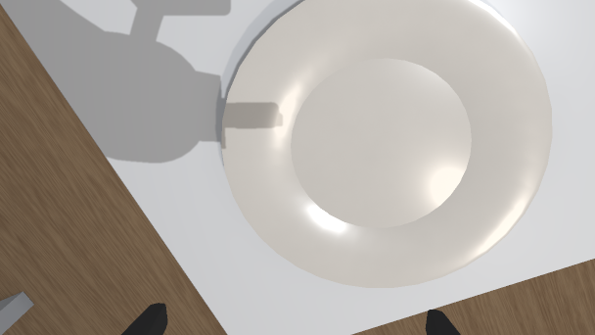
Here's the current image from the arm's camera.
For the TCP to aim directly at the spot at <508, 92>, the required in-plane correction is 12.5 cm right and 2.8 cm up.
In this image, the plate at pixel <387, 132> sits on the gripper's right.
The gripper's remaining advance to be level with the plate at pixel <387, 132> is 18.3 cm.
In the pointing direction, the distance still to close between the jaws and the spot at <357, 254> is 18.1 cm.
